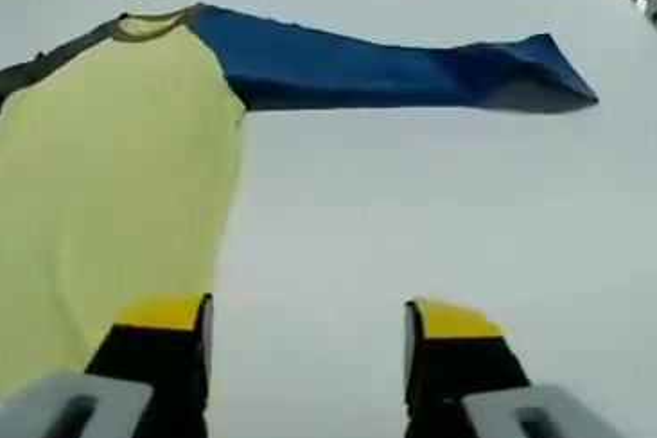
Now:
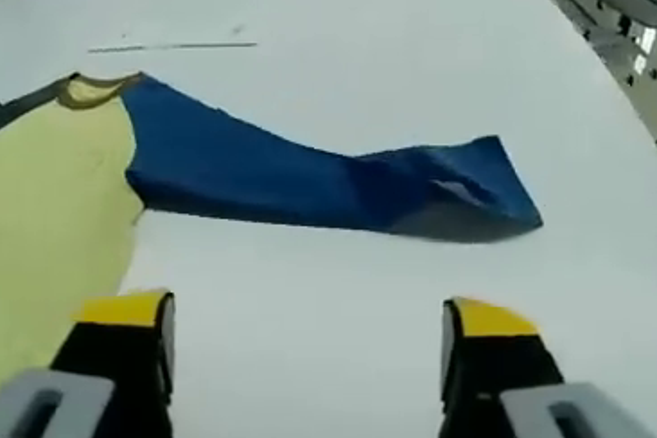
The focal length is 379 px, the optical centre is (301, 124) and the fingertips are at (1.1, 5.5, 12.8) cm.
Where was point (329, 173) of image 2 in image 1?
[419, 62]
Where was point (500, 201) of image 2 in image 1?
[564, 80]
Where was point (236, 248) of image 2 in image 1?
[350, 132]
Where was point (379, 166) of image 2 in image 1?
[460, 54]
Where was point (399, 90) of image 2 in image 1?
[453, 1]
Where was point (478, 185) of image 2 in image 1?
[544, 67]
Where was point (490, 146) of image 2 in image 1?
[544, 41]
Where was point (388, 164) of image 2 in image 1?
[466, 53]
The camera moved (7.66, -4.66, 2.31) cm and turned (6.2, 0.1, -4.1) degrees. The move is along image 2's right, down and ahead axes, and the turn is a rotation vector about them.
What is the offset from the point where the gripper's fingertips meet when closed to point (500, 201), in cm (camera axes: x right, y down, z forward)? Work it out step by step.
Match in image 1: (564, 80)
Lens distortion: too large to triangulate
Depth ≈ 22.4 cm
Right of the camera ≈ 13.3 cm
Down from the camera ≈ 5.1 cm
From the fingertips = (right, down, depth) − fingertips = (13.3, 5.1, 22.4) − (1.1, 5.5, 12.8) = (12.2, -0.4, 9.6) cm
Would closing now pinch that exact spot? no
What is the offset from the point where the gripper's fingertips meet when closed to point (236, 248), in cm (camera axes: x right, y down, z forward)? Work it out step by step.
Match in image 1: (350, 132)
Lens distortion: small
Corrected for the turn = (350, 132) rotated by (-6.2, -0.1, 4.1) degrees = (348, 177)
Shift in x = 348 − 236 = 112 px
Pixels from centre = 348 − 301 = 47 px
Depth = (focal length × move right − pixels from centre × move ahead) ÷ shift = (379 × 7.66 − 47 × 2.31) ÷ 112 = (2903.14 − 108.57) ÷ 112 = 2794.57 ÷ 112 = 25.0 cm
Right of the camera ≈ -4.5 cm
Down from the camera ≈ 8.6 cm
From the fingertips = (right, down, depth) − fingertips = (-4.5, 8.6, 25.0) − (1.1, 5.5, 12.8) = (-5.6, 3.1, 12.2) cm
Would closing now pinch that exact spot? no
